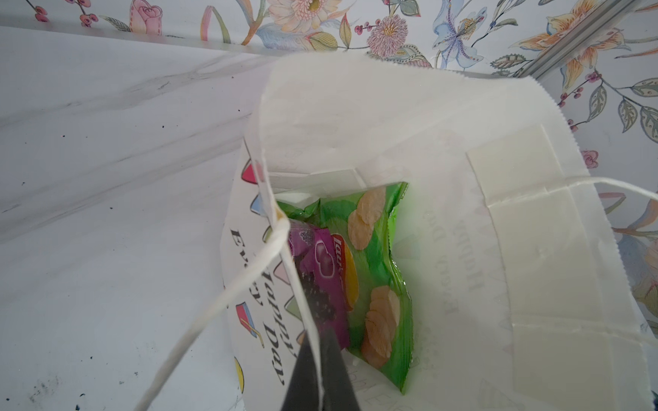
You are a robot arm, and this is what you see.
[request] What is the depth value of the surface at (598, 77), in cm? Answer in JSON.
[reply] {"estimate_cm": 60.9}
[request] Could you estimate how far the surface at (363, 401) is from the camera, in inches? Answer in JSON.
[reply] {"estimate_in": 7.5}
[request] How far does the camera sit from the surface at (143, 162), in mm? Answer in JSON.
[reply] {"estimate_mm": 332}
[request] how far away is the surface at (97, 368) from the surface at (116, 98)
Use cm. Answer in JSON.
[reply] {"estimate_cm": 32.1}
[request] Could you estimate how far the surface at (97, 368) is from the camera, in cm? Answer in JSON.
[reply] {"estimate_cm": 25.3}
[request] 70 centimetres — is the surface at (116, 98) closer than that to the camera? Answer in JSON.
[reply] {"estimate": true}
